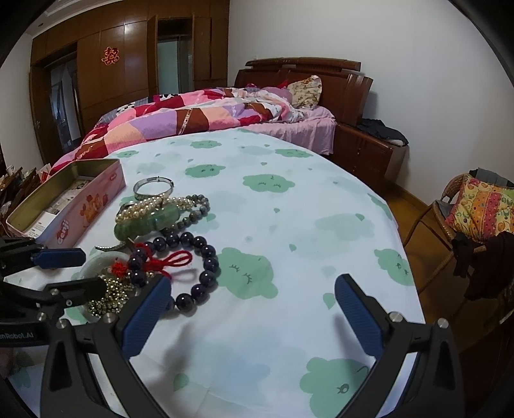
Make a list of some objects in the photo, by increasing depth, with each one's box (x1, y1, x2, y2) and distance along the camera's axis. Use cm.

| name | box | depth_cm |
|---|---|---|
| dark bead bracelet | [127, 230, 219, 313] | 12.8 |
| green stone bracelet | [114, 204, 180, 241] | 17.2 |
| silver bangle | [133, 176, 174, 201] | 24.4 |
| colorful patchwork quilt | [50, 88, 304, 175] | 103.8 |
| wooden nightstand | [328, 123, 407, 195] | 116.1 |
| yellow patterned cushion | [286, 75, 322, 109] | 141.0 |

